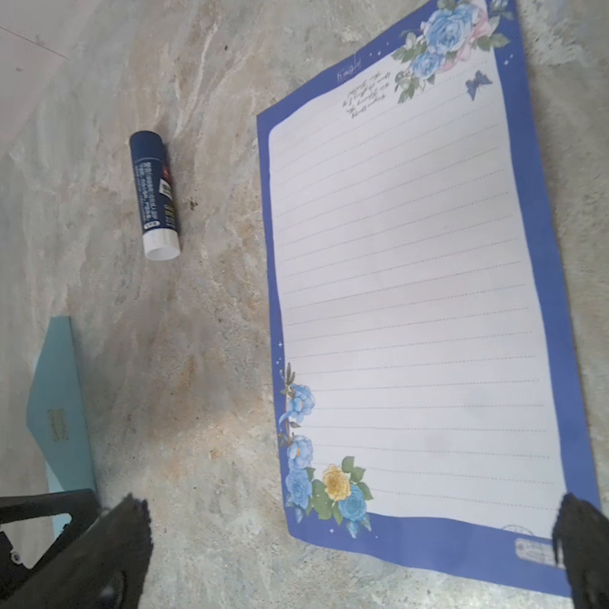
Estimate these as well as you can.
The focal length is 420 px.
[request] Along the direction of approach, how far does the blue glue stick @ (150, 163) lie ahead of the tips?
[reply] 0.276 metres
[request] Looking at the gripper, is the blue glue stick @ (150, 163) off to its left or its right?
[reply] Left
